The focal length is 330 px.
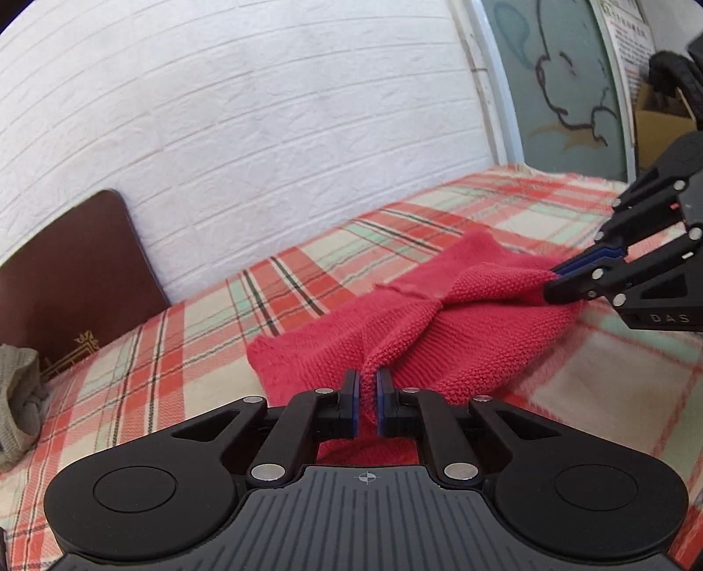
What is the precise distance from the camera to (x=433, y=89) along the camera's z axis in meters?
0.620

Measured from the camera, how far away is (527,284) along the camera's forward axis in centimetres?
18.7

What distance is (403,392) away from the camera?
112 mm

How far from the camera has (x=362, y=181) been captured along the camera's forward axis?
0.624 metres

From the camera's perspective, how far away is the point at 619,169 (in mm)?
1034

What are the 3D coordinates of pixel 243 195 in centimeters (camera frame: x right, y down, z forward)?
(-21.5, -18.2, 53.5)

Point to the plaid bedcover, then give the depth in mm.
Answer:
[185,360], 331 mm

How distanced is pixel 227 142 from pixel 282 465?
0.573 meters

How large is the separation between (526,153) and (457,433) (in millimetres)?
919

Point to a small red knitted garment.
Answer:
(444,325)

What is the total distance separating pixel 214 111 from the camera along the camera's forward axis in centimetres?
46.0

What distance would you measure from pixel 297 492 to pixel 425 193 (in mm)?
598

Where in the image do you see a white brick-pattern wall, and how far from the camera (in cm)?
(264, 132), 51.3 cm

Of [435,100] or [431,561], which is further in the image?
[435,100]

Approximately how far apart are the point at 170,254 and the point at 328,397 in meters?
0.529

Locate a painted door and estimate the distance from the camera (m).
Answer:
(563, 79), 0.755 m

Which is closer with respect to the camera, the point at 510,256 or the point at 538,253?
the point at 510,256

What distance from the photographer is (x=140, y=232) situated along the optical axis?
0.469 meters

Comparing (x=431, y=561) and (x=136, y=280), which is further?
(x=136, y=280)

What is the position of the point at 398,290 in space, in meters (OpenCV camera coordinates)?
(0.027, -0.007, 0.258)

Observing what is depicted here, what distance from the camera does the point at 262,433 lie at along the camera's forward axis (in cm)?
8.4
